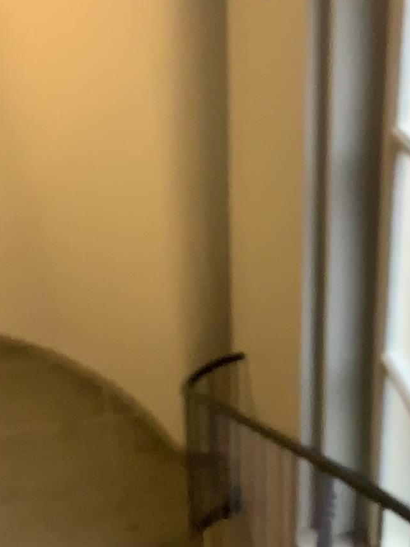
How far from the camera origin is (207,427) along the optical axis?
4.89 meters

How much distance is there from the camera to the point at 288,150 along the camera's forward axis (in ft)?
12.9

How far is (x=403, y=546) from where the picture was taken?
2.29 meters

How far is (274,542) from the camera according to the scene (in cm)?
357

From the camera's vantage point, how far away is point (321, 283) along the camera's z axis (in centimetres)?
361

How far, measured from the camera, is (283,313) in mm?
4306

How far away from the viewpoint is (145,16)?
192 inches

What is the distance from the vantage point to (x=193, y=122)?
15.9 feet

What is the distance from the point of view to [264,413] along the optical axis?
4638 mm
